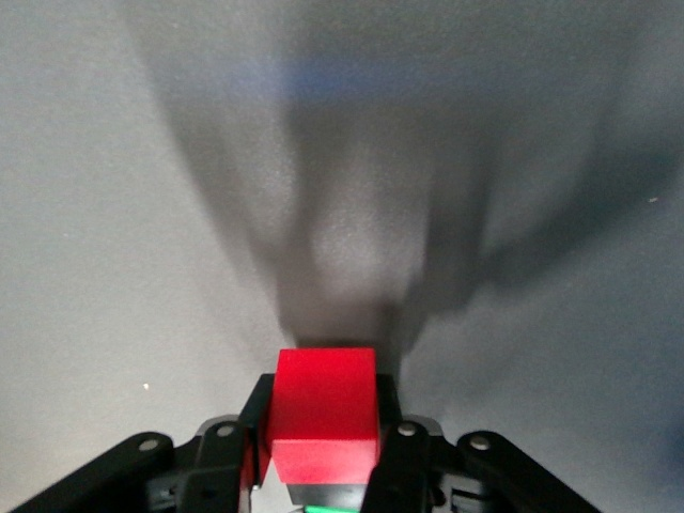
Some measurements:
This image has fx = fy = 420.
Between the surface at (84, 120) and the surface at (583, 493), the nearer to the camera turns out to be the surface at (84, 120).
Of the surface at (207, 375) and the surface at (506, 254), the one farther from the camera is the surface at (207, 375).
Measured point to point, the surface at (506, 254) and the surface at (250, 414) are 3.8 inches apart.
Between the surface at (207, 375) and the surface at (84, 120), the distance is 4.5 inches.
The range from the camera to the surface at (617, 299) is 5.4 inches.
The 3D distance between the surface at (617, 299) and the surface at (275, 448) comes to 4.8 inches.
